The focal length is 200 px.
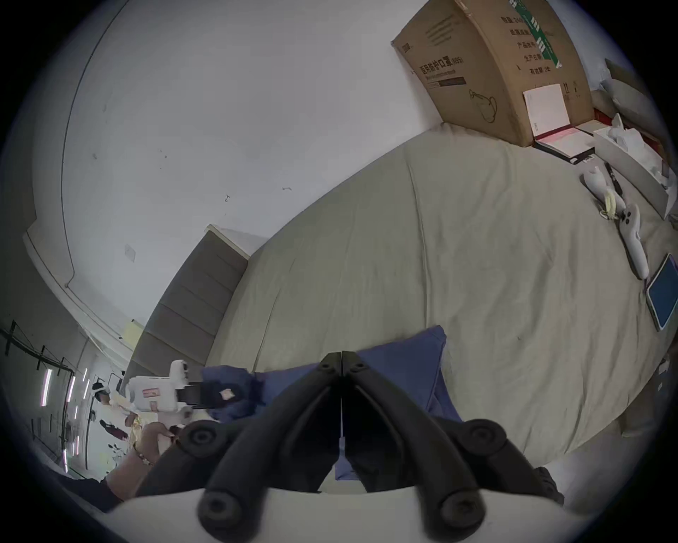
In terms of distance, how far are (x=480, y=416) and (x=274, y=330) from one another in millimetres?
532

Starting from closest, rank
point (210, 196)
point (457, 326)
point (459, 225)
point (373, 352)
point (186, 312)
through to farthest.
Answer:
point (457, 326)
point (373, 352)
point (459, 225)
point (186, 312)
point (210, 196)

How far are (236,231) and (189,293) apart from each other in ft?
1.808

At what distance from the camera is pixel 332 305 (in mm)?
456

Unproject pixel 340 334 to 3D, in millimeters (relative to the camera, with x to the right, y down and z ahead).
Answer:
(3, 126, 389)

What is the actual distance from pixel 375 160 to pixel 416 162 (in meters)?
0.349

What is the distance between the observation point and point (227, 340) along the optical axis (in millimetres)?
747

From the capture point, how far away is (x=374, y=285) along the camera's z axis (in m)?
0.411

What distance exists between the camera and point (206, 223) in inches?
46.77

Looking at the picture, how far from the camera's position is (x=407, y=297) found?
0.341 m

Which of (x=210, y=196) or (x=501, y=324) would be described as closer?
(x=501, y=324)

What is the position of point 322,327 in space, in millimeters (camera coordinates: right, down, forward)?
(-37, 124, 436)

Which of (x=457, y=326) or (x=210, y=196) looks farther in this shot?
(x=210, y=196)

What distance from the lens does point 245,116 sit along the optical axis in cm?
75.0

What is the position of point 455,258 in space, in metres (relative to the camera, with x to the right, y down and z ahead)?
(0.208, -0.024, 0.319)

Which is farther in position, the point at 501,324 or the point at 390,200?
the point at 390,200

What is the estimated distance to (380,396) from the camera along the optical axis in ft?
0.215

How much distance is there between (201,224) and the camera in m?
1.188

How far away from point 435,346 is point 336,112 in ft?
3.384

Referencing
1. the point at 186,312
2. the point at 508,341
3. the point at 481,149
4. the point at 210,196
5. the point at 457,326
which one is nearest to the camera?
the point at 508,341

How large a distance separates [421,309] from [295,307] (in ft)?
1.177

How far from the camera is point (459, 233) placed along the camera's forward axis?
34.1 centimetres

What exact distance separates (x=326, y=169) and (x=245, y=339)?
89.7 cm
